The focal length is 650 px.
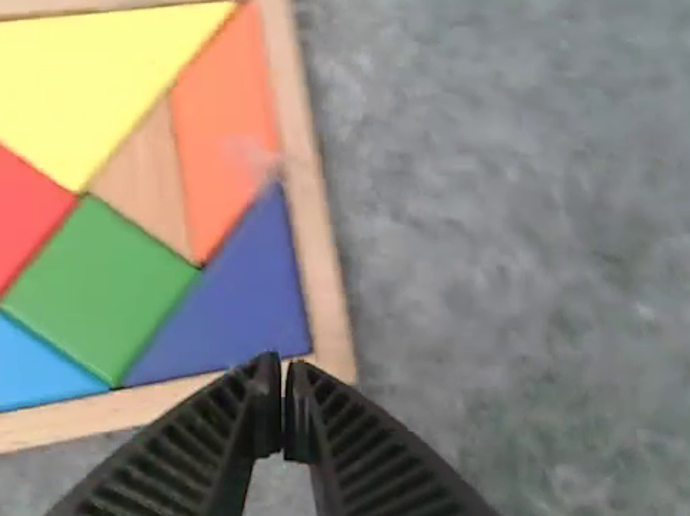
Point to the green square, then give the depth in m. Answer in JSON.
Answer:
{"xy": [102, 287], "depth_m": 0.164}

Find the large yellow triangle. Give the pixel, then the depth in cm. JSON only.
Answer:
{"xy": [59, 78], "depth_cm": 17.5}

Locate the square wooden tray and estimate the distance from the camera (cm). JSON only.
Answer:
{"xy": [313, 234], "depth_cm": 17.9}

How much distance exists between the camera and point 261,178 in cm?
18.0

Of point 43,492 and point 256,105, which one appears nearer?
point 43,492

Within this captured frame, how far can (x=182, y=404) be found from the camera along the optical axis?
4.23 inches

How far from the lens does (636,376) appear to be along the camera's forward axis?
191 mm

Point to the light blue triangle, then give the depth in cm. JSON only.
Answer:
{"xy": [2, 373], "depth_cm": 15.5}

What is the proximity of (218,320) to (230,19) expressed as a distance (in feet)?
0.290

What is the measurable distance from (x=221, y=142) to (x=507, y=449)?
11.5cm

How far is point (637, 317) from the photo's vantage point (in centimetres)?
19.5

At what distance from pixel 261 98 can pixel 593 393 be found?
0.413ft

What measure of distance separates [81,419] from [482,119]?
141 millimetres

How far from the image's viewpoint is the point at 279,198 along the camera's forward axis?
0.590 ft

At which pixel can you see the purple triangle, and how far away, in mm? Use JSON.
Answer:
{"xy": [237, 293], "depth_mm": 171}

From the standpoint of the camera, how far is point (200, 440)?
0.104 meters

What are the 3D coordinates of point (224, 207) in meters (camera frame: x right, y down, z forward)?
(-0.033, -0.014, 0.174)

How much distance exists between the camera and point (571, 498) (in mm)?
181

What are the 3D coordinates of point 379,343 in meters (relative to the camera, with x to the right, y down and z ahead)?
(0.010, 0.024, 0.181)

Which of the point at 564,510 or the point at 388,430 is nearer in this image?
the point at 388,430

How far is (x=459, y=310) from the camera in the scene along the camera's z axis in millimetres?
187
